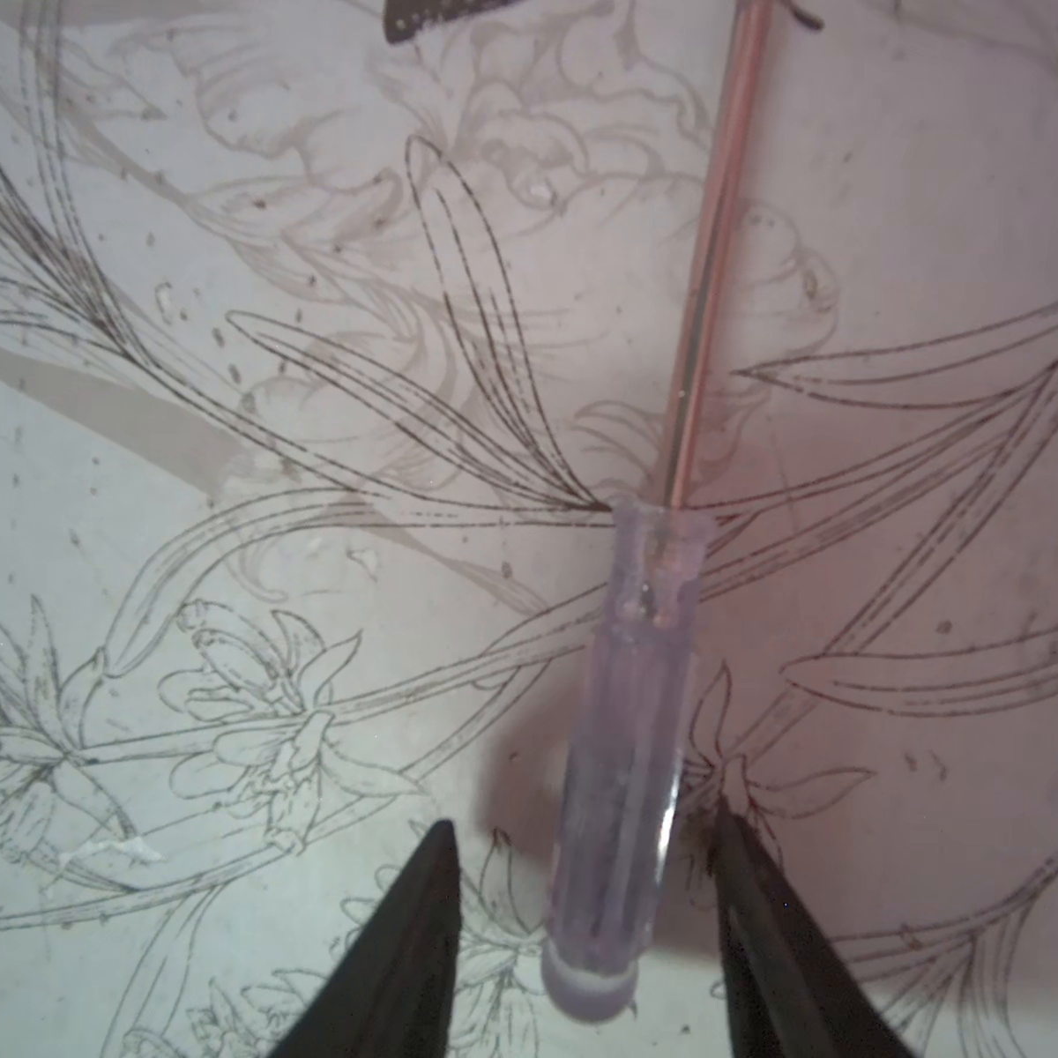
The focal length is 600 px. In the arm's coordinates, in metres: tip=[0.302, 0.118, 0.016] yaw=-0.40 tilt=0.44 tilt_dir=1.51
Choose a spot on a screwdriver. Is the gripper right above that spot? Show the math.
Screwdriver: at (584, 989)
Where the gripper would land: (578, 855)
Offset right in the image ≈ 0.000 m
Offset up in the image ≈ -0.024 m
Image right, in the arm's axes = (cos(yaw), sin(yaw)) = (cos(-0.40), sin(-0.40)) = (0.921, -0.389)
Image up, in the arm's axes = (-sin(yaw), cos(yaw)) = (0.389, 0.921)
Move = offset right × image right + offset up × image up = 0.000 × (0.921, -0.389) + (-0.024) × (0.389, 0.921) = (-0.009, -0.022) m
Goal = tip + move = (0.302, 0.118) + (-0.009, -0.022) = (0.293, 0.096) m
Length of the move = √((-0.009)² + (-0.022)²) = 0.024 m
Lined up (within 0.02 m)? 0.024 ≥ 0.02, so no
